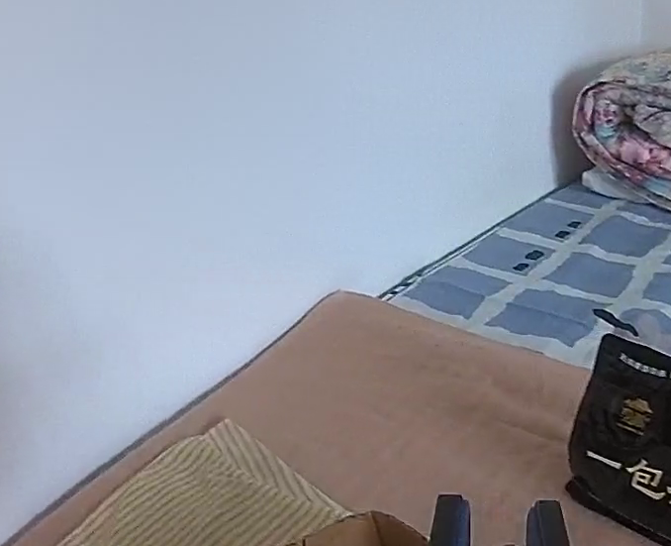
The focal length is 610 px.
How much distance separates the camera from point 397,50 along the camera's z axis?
76.8 centimetres

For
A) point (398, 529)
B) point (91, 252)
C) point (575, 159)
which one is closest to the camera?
point (398, 529)

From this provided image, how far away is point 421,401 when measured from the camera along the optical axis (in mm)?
608

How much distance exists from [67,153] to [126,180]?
69 millimetres

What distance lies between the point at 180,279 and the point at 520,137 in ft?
2.296

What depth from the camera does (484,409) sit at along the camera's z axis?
0.585 m

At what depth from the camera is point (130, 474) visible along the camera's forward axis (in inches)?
22.11

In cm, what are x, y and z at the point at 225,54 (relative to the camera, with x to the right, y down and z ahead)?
(-12.1, -22.2, 59.2)

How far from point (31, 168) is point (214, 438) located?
1.016 ft

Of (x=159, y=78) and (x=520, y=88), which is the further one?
(x=520, y=88)

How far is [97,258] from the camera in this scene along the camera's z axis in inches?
21.65

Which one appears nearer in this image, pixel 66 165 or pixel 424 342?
pixel 66 165

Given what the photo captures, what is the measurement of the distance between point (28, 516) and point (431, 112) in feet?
2.380

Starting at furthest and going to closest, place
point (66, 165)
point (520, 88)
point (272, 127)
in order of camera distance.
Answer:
point (520, 88) > point (272, 127) > point (66, 165)

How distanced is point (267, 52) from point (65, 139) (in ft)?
0.780

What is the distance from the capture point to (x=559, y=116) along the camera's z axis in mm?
1150

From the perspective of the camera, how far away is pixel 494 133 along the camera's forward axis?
989 millimetres

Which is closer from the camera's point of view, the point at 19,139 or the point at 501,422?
the point at 19,139

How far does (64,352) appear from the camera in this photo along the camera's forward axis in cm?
54.3

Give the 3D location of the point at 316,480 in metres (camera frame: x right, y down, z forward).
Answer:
(-0.022, 0.183, 0.527)

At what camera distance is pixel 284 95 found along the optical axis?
66.3 centimetres

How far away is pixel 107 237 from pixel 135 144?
8.9cm

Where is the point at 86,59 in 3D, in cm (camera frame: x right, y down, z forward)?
(-22.8, -18.9, 48.7)
